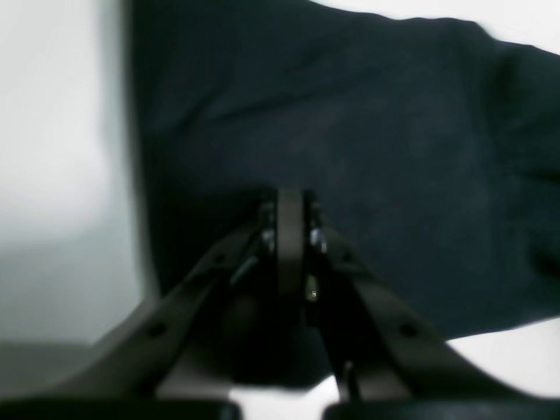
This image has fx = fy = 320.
Input: what depth is the surface at (x=558, y=136) at
Output: approximately 8.5 inches
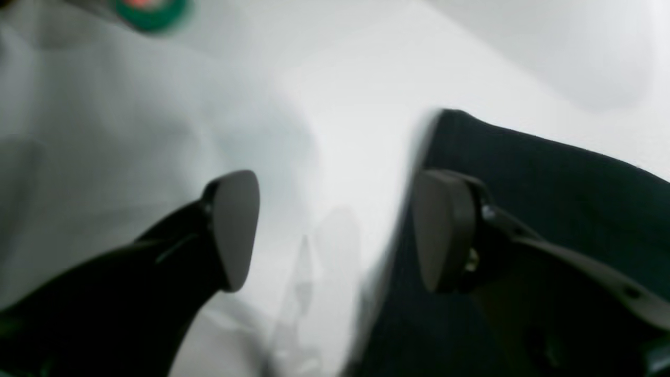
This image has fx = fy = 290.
Input: what depth is the surface at (x=99, y=56) at
Output: approximately 9.1 inches
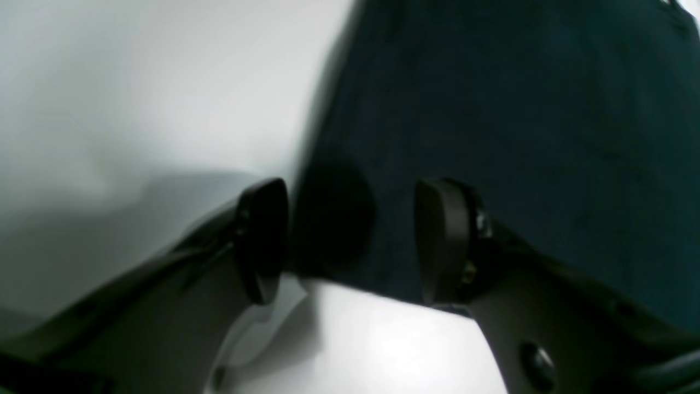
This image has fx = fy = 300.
Input: what depth is the surface at (x=187, y=143) at
Output: approximately 4.6 inches
